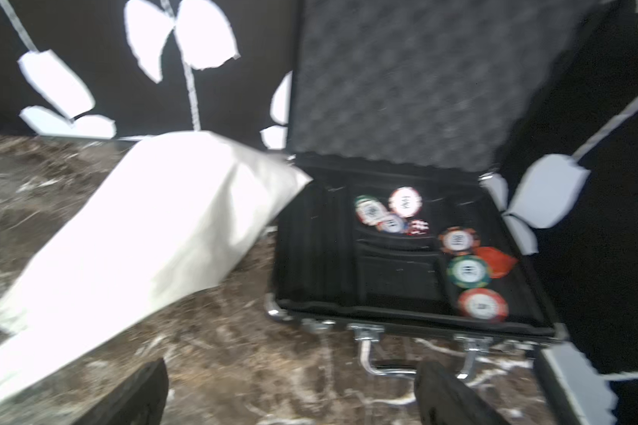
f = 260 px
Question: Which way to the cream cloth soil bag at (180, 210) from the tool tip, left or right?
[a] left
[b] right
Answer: a

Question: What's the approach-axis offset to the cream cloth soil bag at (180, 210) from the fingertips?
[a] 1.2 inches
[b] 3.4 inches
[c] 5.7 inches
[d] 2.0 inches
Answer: c

